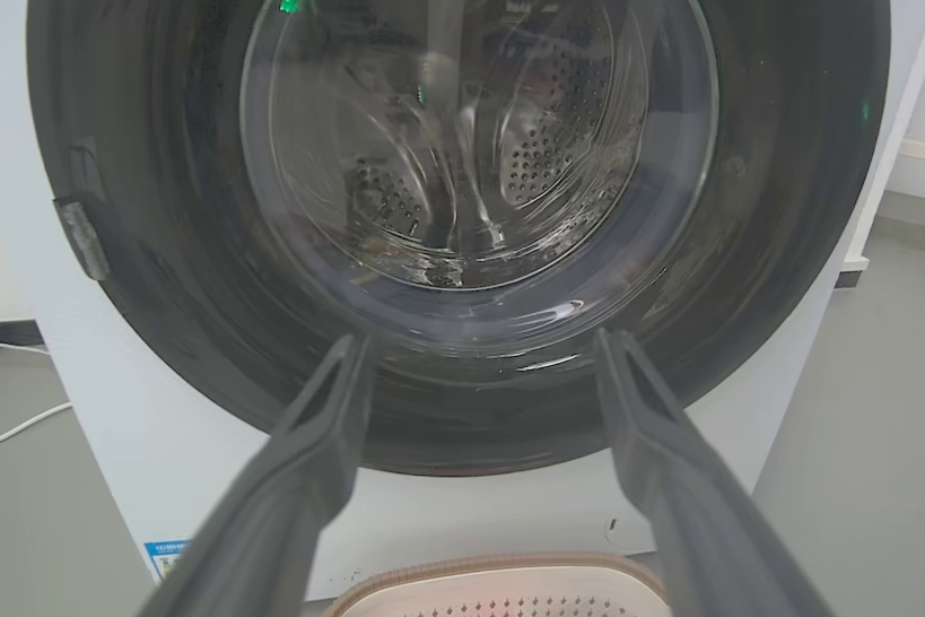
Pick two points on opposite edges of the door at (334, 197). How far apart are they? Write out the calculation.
Physical span ≈ 48.1 cm
Endpoints: (55, 197), (852, 197)
Span in the image = 852 - 55 = 797 px
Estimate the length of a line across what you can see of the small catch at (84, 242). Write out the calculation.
Physical span ≈ 4.7 cm
Endpoints: (66, 202), (103, 281)
Span in the image = √((103 - 66)² + (281 - 202)²) = 87 px
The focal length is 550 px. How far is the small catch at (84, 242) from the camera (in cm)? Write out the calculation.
Depth = focal length · physical span / span in the image = 550 · 4.7 / 87 = 29.7 cm
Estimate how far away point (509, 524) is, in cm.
54.7
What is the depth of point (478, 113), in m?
0.386
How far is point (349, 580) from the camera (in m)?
0.544
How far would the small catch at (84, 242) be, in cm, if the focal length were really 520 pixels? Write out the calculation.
Depth = focal length · physical span / span in the image = 520 · 4.7 / 87 = 28.1 cm
